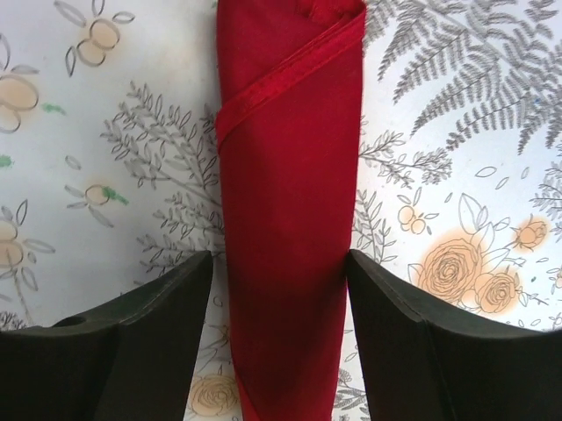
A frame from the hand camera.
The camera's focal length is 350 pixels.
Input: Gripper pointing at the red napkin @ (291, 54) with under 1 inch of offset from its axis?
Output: No.
